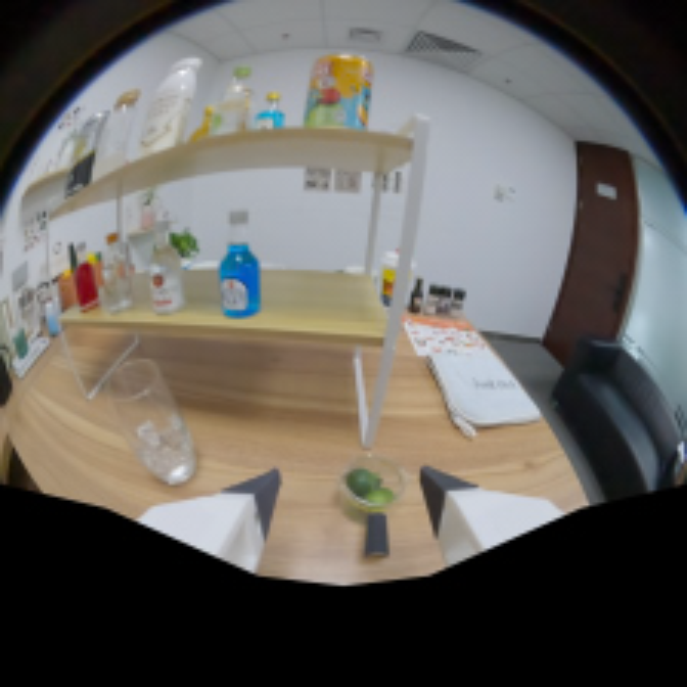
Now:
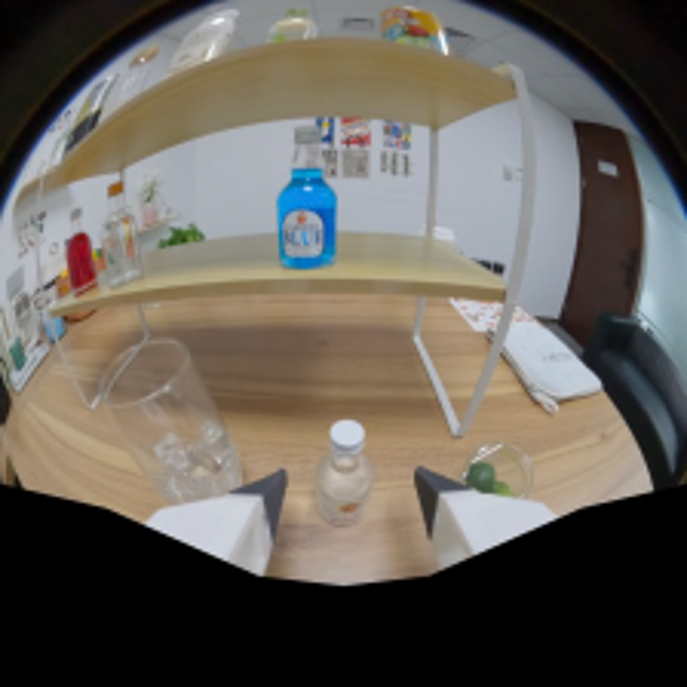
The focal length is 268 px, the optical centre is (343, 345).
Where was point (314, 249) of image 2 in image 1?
[241, 305]
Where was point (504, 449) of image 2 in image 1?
[386, 462]
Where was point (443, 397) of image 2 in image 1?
[363, 413]
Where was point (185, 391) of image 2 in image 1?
[156, 395]
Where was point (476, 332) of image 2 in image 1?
[417, 357]
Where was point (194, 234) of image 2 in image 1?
[188, 240]
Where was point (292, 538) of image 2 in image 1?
hidden
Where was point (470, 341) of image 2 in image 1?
[408, 365]
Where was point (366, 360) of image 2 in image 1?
[308, 377]
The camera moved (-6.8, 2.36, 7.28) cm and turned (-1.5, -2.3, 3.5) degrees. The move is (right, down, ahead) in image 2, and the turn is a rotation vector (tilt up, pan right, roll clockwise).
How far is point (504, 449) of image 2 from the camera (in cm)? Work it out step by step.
Same point in image 1: (386, 462)
Lens distortion: too large to triangulate
Depth ≈ 17.1 cm
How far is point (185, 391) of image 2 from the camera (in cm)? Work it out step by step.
Same point in image 1: (156, 395)
Lens distortion: too large to triangulate
Depth ≈ 11.4 cm
